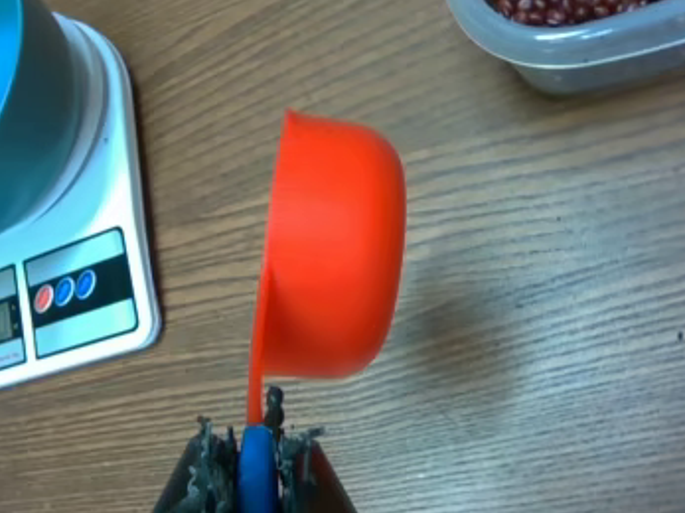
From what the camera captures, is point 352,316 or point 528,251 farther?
point 528,251

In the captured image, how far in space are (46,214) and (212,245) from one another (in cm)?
9.8

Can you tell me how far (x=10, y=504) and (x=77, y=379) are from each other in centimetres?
7.5

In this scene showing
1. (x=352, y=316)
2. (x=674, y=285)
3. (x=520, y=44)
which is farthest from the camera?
(x=674, y=285)

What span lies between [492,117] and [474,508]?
0.546 feet

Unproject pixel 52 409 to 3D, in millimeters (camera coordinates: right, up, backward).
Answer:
(-157, -83, -334)

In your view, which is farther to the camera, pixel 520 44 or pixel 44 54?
pixel 44 54

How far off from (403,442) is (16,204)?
0.212 metres

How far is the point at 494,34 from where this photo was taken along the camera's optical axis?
0.741 ft

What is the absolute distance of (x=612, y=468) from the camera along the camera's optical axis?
24.9 cm

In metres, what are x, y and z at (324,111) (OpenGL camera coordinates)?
(-0.010, 0.074, -0.325)

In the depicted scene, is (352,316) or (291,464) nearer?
(291,464)

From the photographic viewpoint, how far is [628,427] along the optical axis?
25.0cm

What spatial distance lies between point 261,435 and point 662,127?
0.797 ft

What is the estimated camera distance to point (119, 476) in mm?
312

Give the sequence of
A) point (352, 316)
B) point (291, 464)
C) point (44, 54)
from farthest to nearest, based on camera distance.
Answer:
point (44, 54), point (352, 316), point (291, 464)

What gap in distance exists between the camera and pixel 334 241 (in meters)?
0.132

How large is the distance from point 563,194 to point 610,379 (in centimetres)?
7.7

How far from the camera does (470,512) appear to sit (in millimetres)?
260

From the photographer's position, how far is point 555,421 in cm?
25.8

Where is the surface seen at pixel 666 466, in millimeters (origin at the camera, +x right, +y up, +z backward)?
(115, -75, -244)

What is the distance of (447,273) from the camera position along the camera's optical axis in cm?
28.5

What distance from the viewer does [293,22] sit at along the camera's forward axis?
34.5 centimetres
